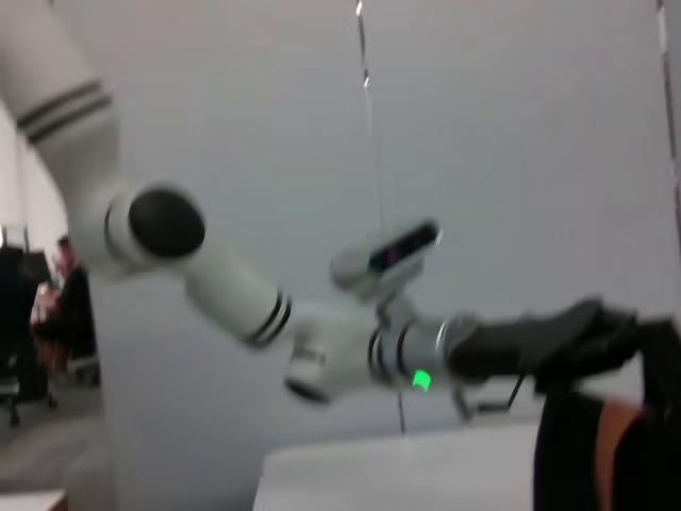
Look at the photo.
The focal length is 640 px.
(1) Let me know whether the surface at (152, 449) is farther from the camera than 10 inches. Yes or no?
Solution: yes
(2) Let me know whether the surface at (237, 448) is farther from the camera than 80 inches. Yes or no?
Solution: no
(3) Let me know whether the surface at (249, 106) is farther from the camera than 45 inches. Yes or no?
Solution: no
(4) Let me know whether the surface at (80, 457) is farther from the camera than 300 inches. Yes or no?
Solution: no
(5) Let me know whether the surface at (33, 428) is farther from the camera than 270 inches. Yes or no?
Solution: no
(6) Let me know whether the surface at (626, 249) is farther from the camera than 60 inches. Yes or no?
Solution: no
